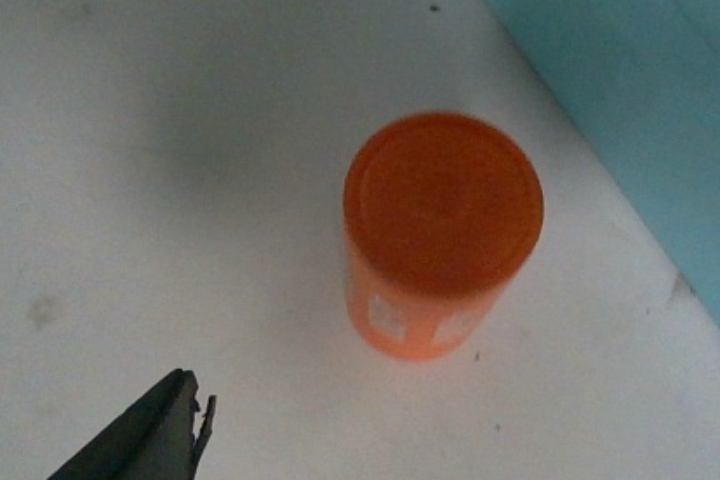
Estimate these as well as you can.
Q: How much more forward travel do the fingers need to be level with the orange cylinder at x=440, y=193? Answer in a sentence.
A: Moving straight along its axis, the tool tip reaches the level of the orange cylinder at x=440, y=193 after 6.6 centimeters.
